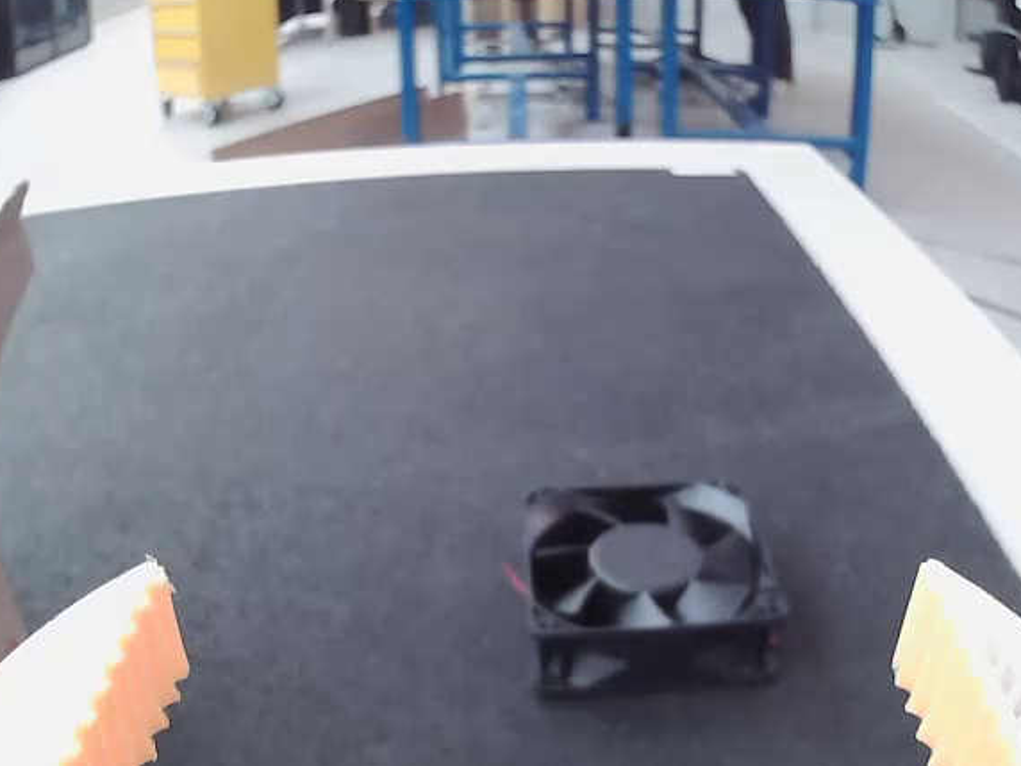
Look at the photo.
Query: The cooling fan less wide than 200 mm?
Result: yes
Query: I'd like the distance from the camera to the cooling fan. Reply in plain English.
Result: Roughly 360 mm.
